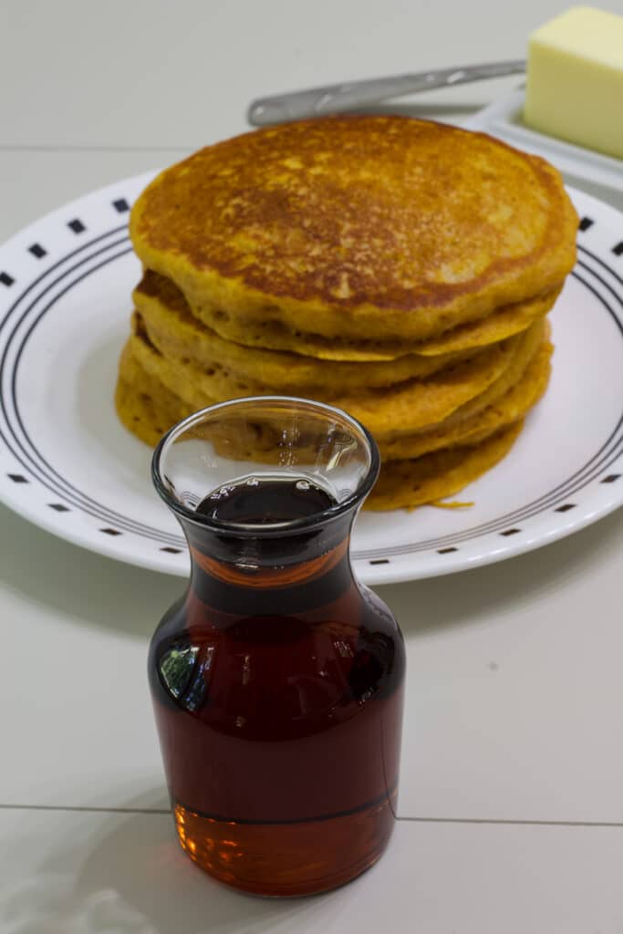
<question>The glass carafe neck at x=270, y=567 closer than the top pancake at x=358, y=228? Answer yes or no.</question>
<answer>yes</answer>
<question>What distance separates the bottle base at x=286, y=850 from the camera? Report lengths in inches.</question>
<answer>That's 18.5 in.</answer>
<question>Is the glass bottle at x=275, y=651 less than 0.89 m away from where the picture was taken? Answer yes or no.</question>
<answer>yes</answer>
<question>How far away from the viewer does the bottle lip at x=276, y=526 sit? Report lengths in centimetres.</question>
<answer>Approximately 42.1 cm.</answer>
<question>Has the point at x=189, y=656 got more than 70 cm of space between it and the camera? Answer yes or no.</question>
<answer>no</answer>
